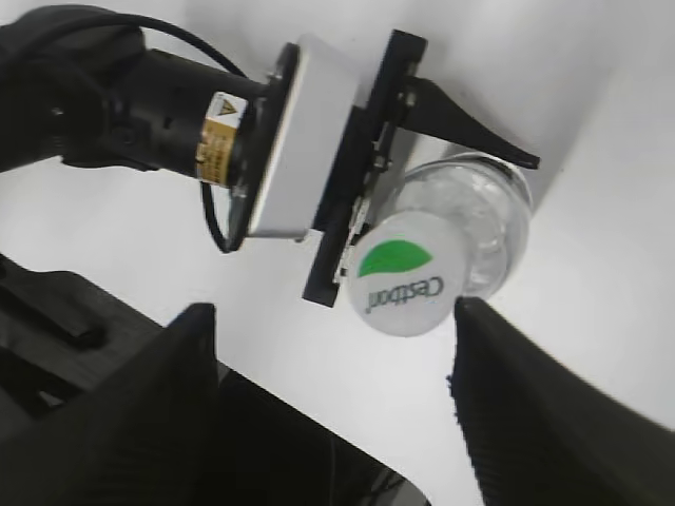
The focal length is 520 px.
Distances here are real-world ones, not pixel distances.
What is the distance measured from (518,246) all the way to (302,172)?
9.0cm

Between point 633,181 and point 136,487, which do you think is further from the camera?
point 633,181

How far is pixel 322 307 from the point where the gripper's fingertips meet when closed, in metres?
0.23

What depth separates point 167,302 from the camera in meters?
0.40

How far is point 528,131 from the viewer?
28.0 cm

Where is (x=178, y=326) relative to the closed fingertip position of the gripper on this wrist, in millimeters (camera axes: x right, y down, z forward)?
(-31, -7, -18)

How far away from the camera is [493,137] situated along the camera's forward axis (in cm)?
24.6

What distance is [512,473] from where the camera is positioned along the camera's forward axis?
0.09 m

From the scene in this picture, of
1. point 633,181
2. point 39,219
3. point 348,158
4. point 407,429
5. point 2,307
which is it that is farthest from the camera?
point 2,307

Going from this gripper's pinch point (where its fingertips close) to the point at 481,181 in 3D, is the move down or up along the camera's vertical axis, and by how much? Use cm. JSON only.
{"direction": "up", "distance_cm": 4.4}

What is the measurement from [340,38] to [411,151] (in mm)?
80

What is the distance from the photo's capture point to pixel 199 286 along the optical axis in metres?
0.38

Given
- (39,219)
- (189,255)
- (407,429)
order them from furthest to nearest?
(39,219) > (189,255) > (407,429)

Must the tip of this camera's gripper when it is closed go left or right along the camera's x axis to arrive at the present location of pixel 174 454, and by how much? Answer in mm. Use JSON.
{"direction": "left", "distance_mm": 28}

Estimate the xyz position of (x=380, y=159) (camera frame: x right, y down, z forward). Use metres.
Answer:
(0.019, -0.035, 0.243)

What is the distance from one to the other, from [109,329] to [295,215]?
1439 millimetres

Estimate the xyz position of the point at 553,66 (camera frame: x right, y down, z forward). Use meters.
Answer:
(0.110, -0.086, 0.269)

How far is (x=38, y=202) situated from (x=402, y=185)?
358 mm

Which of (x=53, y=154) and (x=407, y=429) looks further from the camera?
(x=407, y=429)

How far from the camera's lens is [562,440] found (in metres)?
0.07

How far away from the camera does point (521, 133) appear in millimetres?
281

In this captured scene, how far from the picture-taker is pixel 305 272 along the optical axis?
34.8cm

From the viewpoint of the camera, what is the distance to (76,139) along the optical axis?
0.796 ft

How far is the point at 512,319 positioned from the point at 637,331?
2.50 inches

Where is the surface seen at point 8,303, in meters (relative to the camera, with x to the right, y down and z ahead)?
(-0.940, 0.197, 1.483)

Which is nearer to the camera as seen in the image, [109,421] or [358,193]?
[109,421]

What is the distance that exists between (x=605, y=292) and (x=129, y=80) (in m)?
0.26
